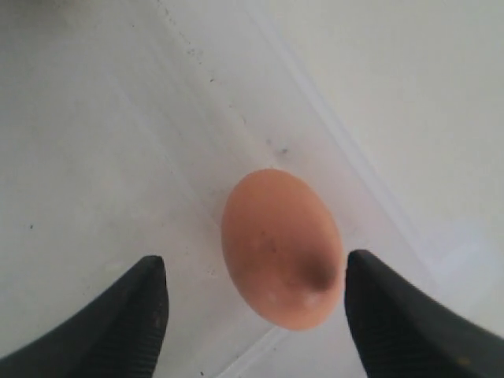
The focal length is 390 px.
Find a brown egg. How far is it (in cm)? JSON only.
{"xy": [282, 248], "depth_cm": 12.7}
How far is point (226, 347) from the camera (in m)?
0.169
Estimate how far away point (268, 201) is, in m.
0.134
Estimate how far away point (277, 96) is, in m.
0.189
